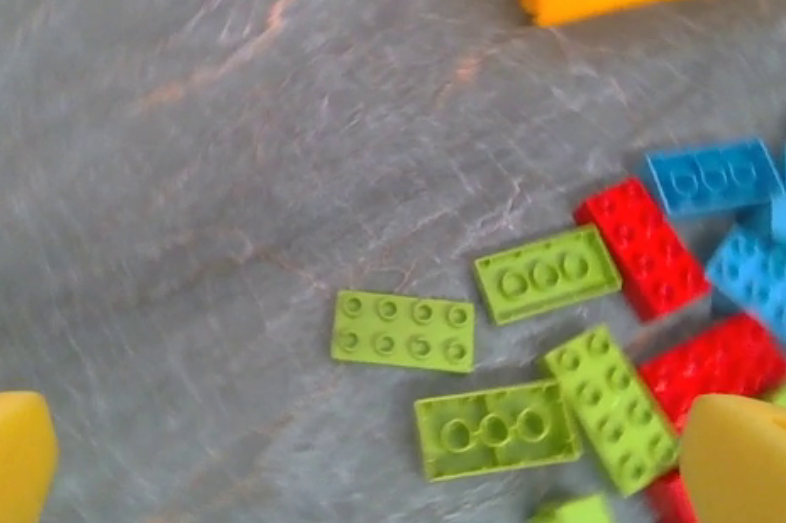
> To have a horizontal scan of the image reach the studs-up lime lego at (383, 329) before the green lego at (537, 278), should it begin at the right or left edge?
left
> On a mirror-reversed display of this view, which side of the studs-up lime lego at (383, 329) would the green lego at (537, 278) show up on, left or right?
left
